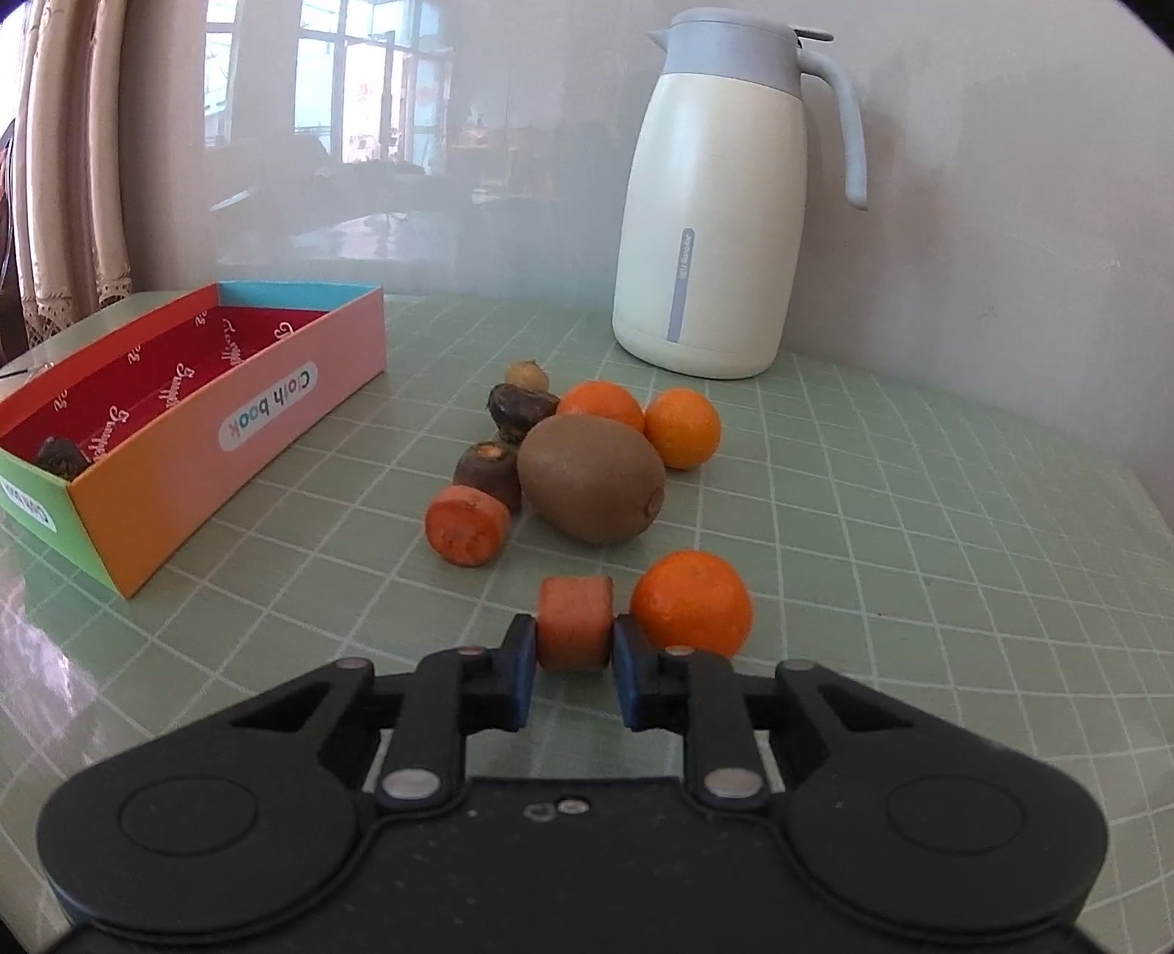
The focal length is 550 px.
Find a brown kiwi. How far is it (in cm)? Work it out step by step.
Pixel: (593, 475)
Edges: (519, 451), (661, 504)
Apparent size = √((661 − 519)² + (504 − 451)²) = 152 px
Real size ≈ 5.8 cm
Distance = focal length × real size / apparent size = 550 × 5.8 / 152 = 21.0 cm
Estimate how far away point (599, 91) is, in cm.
37.1
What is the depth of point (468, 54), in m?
0.369
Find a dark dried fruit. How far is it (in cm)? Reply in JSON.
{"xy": [515, 409], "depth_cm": 25.9}
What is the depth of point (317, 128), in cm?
43.2
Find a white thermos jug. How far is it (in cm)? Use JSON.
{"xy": [715, 207], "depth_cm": 29.7}
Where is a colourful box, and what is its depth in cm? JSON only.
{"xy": [189, 432], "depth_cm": 18.4}
